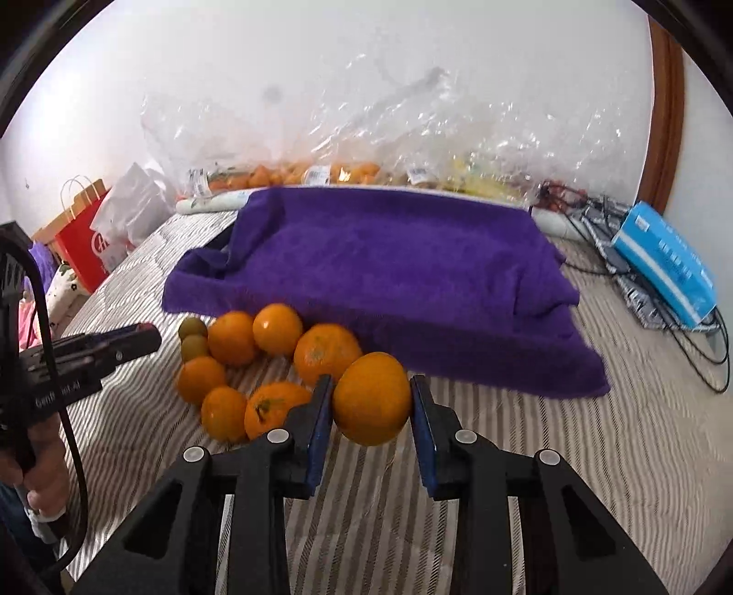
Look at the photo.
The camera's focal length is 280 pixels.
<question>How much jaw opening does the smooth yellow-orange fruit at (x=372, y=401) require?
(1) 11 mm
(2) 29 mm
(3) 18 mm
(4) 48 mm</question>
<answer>(2)</answer>
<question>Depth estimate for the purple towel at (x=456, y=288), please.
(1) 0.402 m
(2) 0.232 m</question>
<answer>(2)</answer>
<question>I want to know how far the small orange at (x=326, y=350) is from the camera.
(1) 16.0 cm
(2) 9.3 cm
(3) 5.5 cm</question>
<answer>(1)</answer>
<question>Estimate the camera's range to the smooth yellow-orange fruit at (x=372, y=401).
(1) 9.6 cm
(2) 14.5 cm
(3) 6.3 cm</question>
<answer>(1)</answer>
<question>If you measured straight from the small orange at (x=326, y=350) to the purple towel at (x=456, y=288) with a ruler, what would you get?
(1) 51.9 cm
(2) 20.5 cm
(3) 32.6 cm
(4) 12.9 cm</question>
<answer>(4)</answer>
